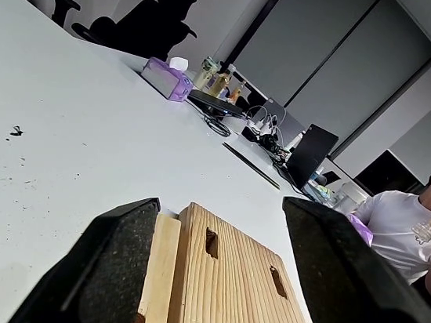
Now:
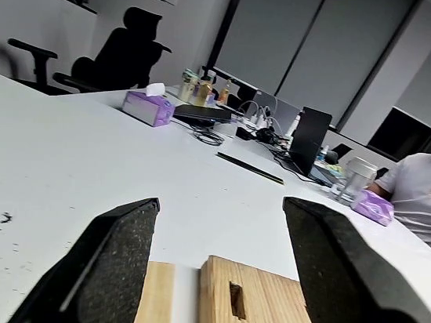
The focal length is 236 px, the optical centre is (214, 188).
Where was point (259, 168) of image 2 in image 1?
[259, 169]
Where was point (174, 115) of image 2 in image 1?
[189, 96]
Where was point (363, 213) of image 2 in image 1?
hidden
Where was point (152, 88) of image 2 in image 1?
[176, 61]
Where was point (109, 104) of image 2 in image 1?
[128, 65]
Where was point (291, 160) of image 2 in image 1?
[288, 171]
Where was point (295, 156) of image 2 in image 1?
[292, 168]
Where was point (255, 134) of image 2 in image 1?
[258, 138]
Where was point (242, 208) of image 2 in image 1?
[241, 198]
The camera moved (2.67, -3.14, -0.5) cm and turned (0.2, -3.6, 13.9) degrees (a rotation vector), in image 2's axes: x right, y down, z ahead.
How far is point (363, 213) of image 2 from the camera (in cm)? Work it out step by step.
Match in image 1: hidden, so can't triangulate
Depth ≈ 74.5 cm
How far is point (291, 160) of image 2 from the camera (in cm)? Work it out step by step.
Match in image 1: (288, 171)
Lens distortion: small
Without the rotation = (288, 171) rotated by (-0.2, 3.6, -13.9) degrees = (298, 152)
Disparity in y = 152 - 160 = -8 px, too small to triangulate
Depth ≈ 104.5 cm
